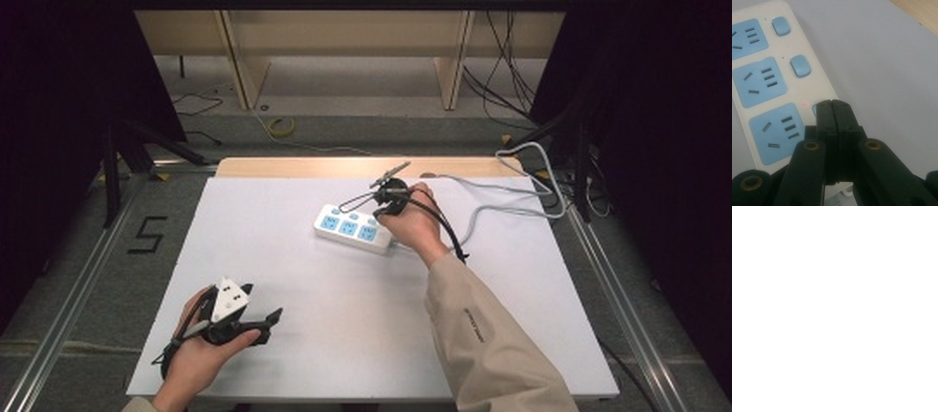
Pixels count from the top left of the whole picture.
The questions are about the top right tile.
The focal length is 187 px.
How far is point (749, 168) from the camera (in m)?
0.15
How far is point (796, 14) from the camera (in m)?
0.20
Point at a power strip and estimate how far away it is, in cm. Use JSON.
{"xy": [758, 81], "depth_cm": 13.9}
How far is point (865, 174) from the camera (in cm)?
6.4
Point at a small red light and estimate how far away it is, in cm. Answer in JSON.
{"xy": [804, 104], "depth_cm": 13.5}
